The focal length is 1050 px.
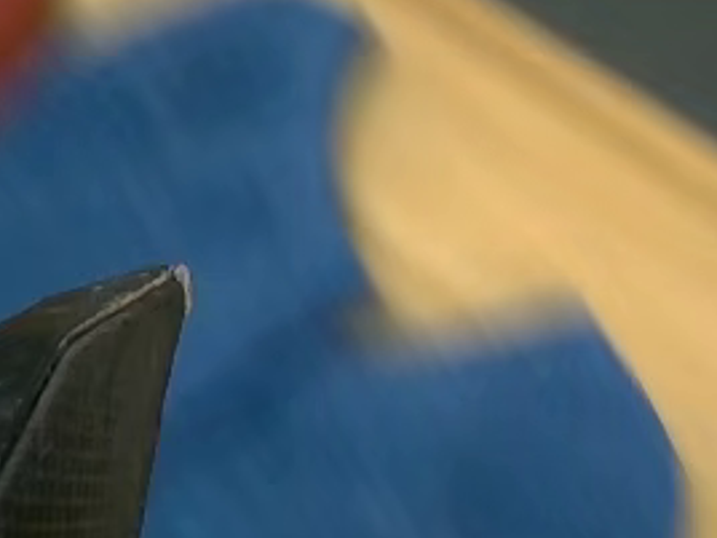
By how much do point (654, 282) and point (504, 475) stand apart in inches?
2.11

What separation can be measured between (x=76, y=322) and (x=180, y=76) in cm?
16.0

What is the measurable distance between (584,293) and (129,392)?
0.469 feet

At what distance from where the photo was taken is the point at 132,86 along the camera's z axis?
236 millimetres

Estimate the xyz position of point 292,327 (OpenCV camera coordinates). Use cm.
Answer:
(-1.3, 1.1, 21.2)

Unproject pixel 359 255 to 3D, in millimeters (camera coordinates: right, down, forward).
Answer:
(1, -3, 220)

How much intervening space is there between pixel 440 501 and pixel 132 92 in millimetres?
112

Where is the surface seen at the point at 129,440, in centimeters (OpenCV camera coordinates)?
(-1.9, 1.4, 9.1)

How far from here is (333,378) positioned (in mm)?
208

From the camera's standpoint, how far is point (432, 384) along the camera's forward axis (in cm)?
20.7

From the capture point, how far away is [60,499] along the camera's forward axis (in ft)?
0.248

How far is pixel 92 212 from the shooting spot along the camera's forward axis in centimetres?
22.4

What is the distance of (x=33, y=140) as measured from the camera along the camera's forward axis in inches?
9.17

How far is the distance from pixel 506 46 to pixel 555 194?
0.129 feet

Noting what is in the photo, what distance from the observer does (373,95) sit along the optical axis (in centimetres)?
23.7

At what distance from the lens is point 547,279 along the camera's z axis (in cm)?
21.9

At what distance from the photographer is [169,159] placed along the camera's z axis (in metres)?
0.228

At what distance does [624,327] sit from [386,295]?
50 millimetres
